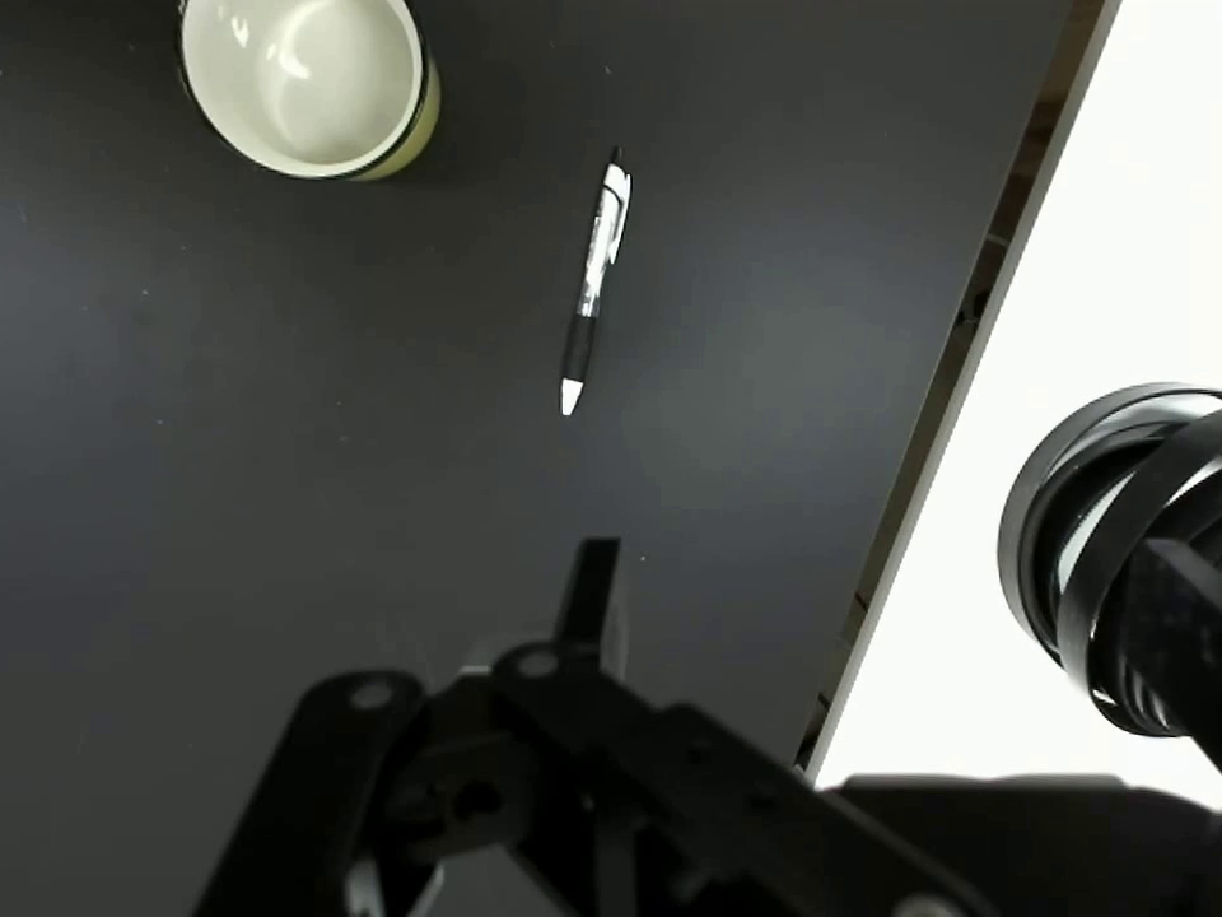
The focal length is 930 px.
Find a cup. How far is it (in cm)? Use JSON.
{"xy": [308, 71], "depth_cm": 39.0}
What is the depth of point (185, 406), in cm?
47.5
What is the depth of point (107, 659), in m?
0.499
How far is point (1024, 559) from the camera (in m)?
0.562
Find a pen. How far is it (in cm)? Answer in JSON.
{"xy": [619, 186], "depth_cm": 48.2}
